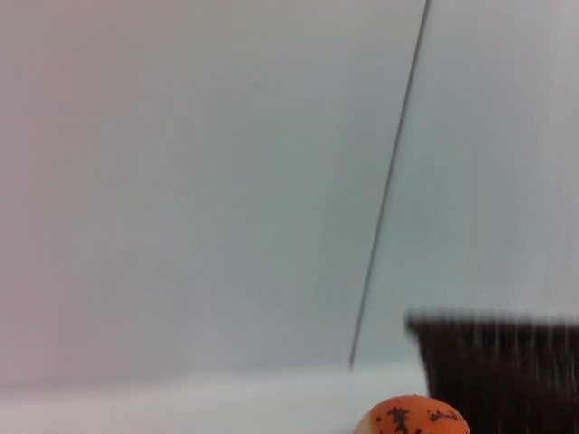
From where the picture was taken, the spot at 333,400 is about 45.6 cm away.
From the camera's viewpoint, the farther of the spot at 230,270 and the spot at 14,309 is the spot at 230,270.
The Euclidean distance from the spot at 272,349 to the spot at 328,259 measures 9.3 cm.
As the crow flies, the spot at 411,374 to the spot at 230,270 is 22.4 cm.
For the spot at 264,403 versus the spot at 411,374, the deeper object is the spot at 411,374.
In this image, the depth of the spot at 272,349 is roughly 48.5 cm.
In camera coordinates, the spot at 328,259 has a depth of 49.4 cm.
